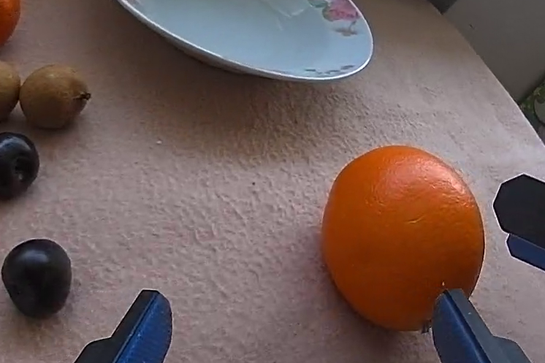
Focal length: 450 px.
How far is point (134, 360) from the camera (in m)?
0.084
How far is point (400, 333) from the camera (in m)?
0.180
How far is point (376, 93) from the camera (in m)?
0.301
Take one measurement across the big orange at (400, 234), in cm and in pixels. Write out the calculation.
Actual span: about 6.3 cm
Edge pixels: (335, 282), (467, 186)
Span in the image = sqrt((467 - 335)^2 + (282 - 186)^2) = 163 px
